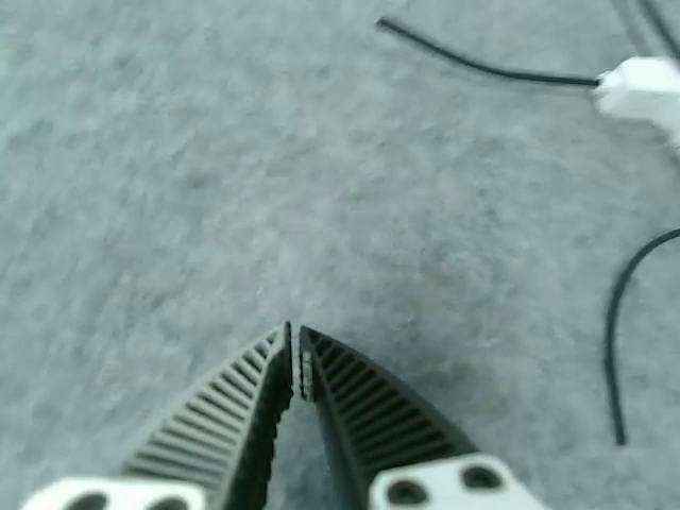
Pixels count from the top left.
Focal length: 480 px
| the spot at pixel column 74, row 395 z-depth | 13.7 centimeters. |
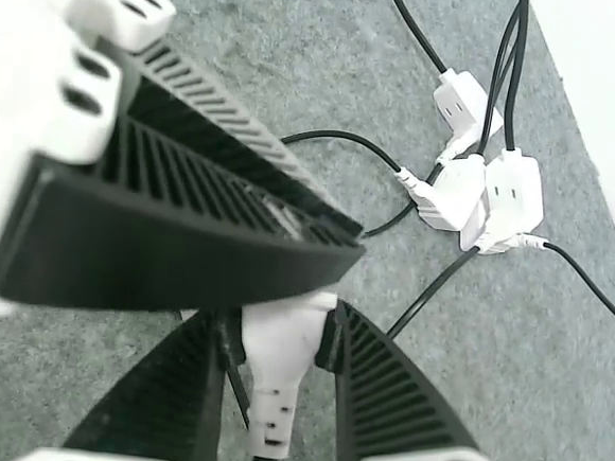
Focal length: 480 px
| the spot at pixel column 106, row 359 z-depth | 23.1 centimeters. |
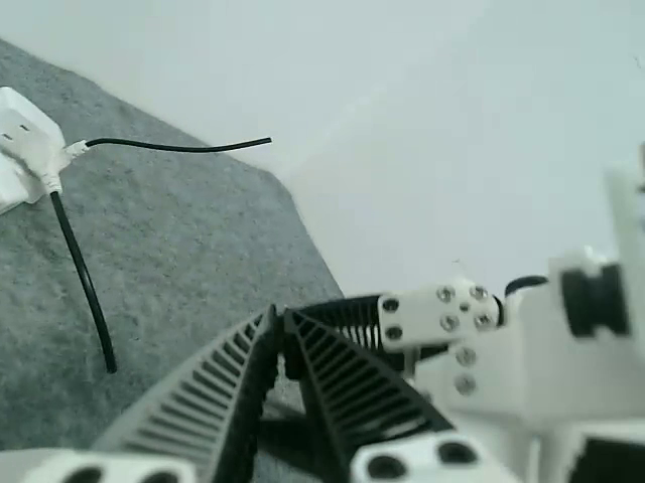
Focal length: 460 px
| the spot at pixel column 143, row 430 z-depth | 7.8 centimeters. |
